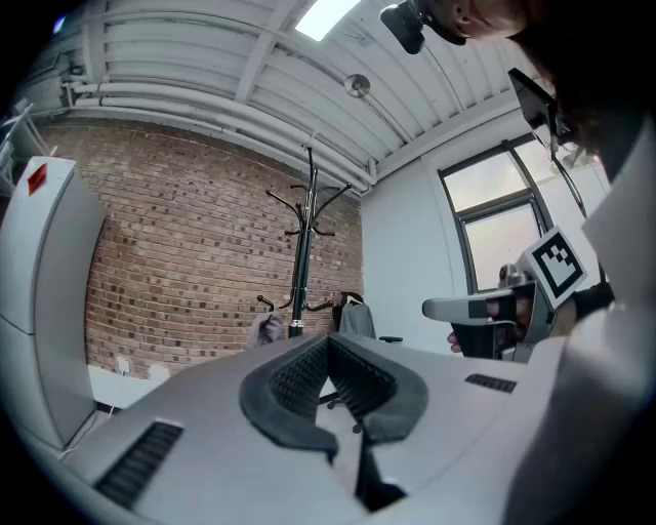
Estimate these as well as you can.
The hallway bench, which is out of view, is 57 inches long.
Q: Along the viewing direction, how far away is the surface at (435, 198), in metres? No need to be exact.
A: 1.4
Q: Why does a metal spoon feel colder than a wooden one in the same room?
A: Metal conducts heat away from your hand faster than wood does.
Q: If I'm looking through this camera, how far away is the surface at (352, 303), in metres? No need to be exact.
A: 1.5
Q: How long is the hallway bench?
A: 57 inches
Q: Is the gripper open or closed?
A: It looks closed, tips together
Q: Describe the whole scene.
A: A wide-angle view shows a room with a brick wall, a white ceiling with exposed pipes, and a window on the right. A dark coat rack stands near the wall, and a tall white cabinet or fridge is on the left. Gripper fingers are in the foreground, and part of a person is visible on the right beside a device with a black-and-white square marker.
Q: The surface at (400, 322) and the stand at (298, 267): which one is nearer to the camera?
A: stand at (298, 267)
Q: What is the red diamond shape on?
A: The tall white cabinet or fridge
